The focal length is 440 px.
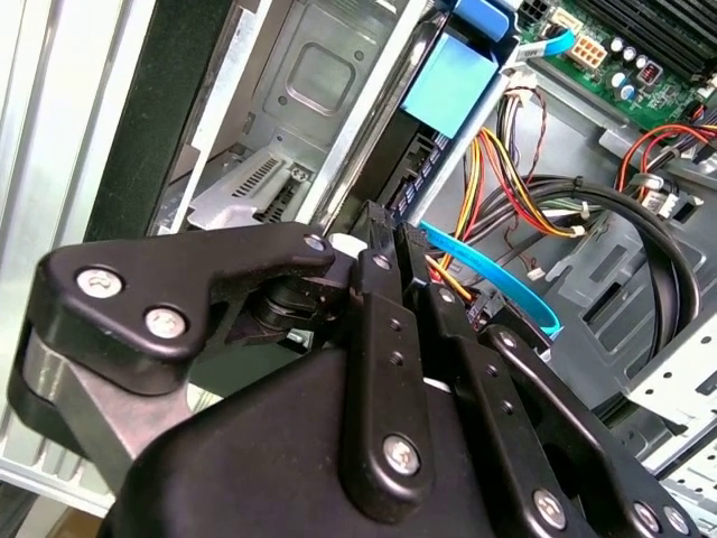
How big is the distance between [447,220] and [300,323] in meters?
0.225

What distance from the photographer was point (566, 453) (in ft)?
0.320

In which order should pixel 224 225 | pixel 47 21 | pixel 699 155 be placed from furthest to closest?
pixel 47 21 > pixel 699 155 > pixel 224 225

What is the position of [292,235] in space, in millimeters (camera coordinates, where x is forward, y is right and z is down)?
(112, -16, -8)

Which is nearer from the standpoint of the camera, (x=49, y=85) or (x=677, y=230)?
(x=677, y=230)

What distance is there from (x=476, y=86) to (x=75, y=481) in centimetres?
53.6

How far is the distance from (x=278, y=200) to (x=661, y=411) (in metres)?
0.202

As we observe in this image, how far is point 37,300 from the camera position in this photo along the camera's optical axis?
0.220 feet

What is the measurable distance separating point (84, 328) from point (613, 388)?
9.75 inches

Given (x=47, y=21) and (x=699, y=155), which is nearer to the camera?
(x=699, y=155)

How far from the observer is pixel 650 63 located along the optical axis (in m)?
0.255

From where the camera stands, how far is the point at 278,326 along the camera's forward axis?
0.367 feet

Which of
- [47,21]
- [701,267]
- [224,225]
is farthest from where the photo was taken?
[47,21]

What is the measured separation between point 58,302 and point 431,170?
0.419 feet

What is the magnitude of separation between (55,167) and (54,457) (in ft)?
1.015

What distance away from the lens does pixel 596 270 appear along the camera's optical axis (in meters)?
0.272

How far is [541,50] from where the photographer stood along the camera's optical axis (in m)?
0.218

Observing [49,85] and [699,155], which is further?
[49,85]

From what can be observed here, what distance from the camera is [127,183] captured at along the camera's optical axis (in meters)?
0.142

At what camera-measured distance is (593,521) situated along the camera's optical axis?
0.084 m

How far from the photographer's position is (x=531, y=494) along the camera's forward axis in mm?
67

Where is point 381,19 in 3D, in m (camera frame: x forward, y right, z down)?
(0.268, 0.015, -0.150)

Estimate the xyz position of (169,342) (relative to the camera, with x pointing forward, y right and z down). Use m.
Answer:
(0.066, -0.028, 0.011)
